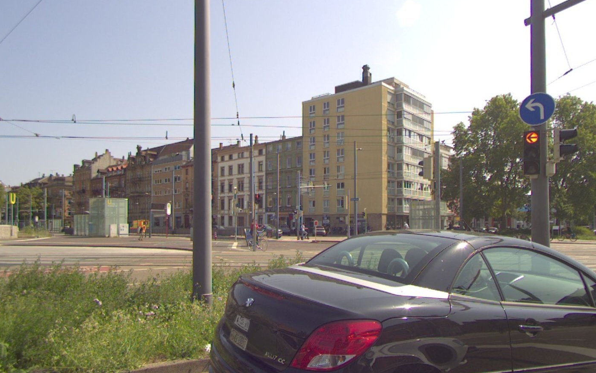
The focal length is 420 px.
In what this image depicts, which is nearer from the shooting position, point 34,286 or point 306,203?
point 34,286

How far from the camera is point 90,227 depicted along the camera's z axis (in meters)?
46.0

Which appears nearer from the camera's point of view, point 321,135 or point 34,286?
point 34,286

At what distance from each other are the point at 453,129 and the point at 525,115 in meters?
65.4

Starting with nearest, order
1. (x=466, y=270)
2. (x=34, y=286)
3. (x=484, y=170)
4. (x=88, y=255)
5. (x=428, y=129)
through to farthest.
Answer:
(x=466, y=270), (x=34, y=286), (x=88, y=255), (x=484, y=170), (x=428, y=129)

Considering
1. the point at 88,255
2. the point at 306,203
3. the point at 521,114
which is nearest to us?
the point at 521,114

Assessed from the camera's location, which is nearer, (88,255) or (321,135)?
(88,255)

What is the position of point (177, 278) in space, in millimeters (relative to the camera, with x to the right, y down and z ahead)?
(-2176, 1590, 7372)

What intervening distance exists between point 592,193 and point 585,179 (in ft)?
21.5

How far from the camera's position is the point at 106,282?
5830 mm

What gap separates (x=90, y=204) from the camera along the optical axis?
4553 cm

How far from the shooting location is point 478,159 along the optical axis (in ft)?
207

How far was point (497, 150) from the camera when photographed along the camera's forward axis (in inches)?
2410

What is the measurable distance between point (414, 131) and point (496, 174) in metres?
14.7

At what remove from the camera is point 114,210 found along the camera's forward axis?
4581 centimetres

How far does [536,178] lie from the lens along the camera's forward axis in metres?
60.6

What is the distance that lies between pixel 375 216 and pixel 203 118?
204 feet

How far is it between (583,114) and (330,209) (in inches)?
1502

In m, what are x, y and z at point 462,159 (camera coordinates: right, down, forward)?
(24.40, -3.86, 65.38)

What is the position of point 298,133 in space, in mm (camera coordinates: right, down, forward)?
(-37, -9099, 76726)

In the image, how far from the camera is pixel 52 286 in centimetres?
564

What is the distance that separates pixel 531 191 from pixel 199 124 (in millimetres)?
75692

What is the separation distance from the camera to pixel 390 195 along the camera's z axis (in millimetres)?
69878
